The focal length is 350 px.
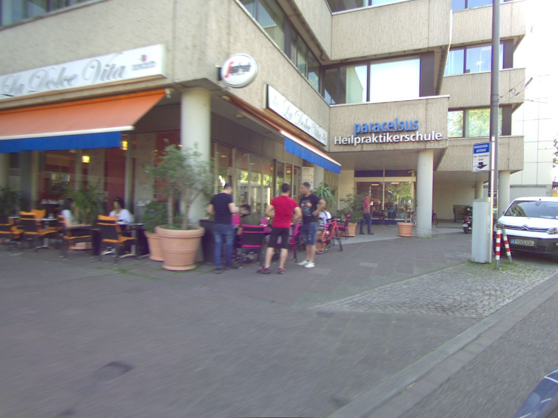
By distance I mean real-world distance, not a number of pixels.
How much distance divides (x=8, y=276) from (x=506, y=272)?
31.6 ft

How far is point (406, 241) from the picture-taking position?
40.5 feet

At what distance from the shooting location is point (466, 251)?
34.6 feet

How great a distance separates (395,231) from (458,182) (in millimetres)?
23391

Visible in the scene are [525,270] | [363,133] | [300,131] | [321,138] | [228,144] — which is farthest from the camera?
[363,133]

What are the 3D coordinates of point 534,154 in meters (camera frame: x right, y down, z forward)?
(23.93, -4.95, 32.45)

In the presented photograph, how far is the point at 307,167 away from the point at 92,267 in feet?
36.1

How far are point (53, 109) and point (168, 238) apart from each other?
4.83 metres

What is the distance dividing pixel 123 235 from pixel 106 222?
58 centimetres

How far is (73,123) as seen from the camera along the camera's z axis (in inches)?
281

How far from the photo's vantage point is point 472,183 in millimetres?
34688

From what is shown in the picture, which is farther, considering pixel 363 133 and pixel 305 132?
pixel 363 133

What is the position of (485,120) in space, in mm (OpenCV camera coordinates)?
(13066, -5435, 21937)

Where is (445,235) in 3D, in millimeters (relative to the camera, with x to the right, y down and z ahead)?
(7157, 1093, 14926)

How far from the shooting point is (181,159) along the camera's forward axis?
6575 mm

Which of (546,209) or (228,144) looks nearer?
(228,144)

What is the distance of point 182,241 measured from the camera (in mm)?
6361

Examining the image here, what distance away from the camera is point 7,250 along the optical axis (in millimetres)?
7884

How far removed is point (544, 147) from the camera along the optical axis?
105 ft

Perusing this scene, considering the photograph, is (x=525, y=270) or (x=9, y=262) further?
(x=525, y=270)

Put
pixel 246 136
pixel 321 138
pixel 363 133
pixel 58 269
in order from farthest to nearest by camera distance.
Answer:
pixel 363 133, pixel 321 138, pixel 246 136, pixel 58 269

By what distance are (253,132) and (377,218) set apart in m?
13.8

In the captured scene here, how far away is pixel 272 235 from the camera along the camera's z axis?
22.5ft
